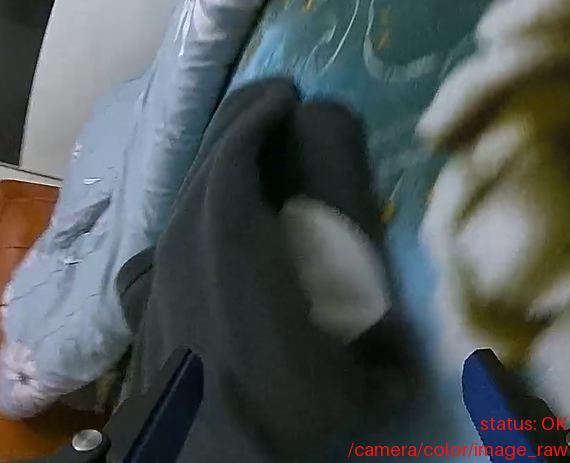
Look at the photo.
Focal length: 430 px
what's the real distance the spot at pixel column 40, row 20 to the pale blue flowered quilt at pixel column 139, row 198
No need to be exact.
135 cm.
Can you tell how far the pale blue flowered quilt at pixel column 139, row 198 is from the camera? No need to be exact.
62 cm.
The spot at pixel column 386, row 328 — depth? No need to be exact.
16 cm.
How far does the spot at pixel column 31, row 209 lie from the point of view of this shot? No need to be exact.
148 cm.
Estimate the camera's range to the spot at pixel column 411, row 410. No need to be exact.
14 cm.
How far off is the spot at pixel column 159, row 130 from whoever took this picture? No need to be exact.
55 cm.
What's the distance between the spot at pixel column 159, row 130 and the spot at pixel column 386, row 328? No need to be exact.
48 cm.
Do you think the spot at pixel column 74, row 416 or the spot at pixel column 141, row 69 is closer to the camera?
The spot at pixel column 74, row 416.
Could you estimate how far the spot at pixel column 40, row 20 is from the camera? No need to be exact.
136 cm.
